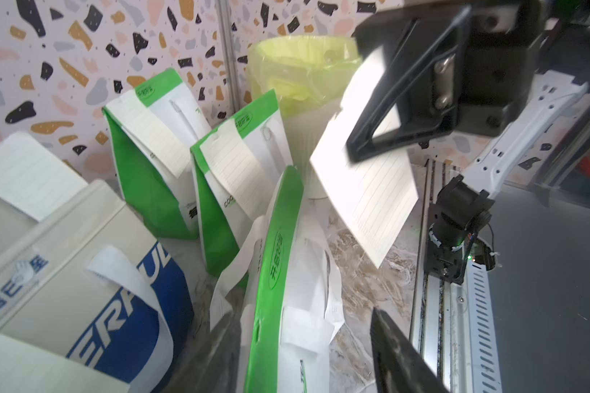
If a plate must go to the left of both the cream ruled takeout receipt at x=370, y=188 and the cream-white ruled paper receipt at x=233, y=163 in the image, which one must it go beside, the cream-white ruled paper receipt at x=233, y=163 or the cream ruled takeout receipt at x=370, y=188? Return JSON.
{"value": "the cream-white ruled paper receipt"}
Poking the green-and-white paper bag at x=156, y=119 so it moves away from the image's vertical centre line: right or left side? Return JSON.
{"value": "right"}
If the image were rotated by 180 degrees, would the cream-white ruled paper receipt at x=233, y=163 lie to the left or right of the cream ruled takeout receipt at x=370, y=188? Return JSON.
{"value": "right"}
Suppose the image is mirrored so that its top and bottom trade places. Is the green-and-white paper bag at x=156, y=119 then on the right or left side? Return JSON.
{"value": "left"}
